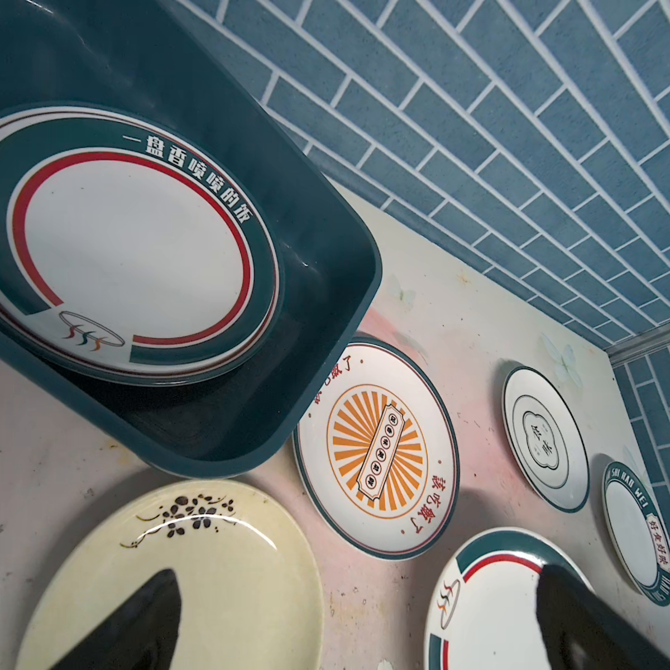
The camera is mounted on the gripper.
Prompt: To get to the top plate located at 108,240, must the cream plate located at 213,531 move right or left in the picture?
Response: Left.

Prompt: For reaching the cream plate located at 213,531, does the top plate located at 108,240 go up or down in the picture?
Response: Down.

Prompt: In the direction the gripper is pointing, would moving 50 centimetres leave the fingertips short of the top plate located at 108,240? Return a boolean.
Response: False

